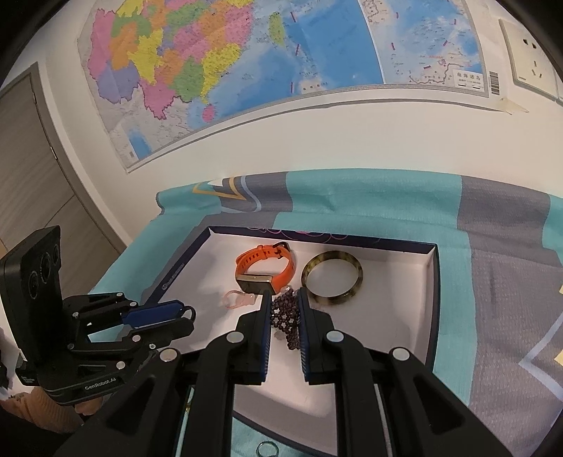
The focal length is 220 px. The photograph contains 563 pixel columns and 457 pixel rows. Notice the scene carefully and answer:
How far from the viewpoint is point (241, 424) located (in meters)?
0.128

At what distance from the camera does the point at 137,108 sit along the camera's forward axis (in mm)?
351

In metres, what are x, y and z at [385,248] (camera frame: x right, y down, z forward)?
(0.099, 0.005, 0.191)

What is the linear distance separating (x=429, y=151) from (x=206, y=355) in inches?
11.53

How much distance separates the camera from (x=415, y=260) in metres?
0.181

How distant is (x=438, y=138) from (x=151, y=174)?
66.4 centimetres

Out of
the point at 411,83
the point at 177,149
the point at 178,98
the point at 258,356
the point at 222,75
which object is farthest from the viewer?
the point at 177,149

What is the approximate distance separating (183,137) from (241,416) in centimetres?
45.9

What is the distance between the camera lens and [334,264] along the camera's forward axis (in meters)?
0.222

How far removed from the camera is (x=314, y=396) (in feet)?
0.441

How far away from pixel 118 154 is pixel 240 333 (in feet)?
2.578

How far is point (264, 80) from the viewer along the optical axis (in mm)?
231

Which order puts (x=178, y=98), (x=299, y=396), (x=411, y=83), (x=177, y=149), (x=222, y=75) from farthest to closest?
(x=177, y=149) → (x=178, y=98) → (x=222, y=75) → (x=411, y=83) → (x=299, y=396)

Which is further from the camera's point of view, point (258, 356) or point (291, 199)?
point (291, 199)

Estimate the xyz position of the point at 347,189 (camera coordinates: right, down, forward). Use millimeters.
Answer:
(89, -73, 280)

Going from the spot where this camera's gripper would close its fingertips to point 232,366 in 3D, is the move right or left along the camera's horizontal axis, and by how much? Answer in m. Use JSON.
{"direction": "left", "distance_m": 0.019}

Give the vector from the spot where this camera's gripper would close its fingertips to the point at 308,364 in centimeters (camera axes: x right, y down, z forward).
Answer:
(0.8, 0.7, -6.1)

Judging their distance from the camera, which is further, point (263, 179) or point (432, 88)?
point (263, 179)

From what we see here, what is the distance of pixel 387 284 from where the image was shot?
7.21 inches

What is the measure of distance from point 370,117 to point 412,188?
102 mm

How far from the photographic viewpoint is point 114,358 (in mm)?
96

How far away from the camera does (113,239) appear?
3.664ft

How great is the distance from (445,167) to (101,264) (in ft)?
5.378

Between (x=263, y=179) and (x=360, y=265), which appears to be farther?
(x=263, y=179)

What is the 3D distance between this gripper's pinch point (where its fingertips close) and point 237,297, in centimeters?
11.1

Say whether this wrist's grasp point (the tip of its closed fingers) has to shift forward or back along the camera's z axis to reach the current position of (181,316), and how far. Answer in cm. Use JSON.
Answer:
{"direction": "forward", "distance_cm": 4.3}

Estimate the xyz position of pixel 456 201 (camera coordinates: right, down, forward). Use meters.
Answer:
(0.220, -0.053, 0.204)
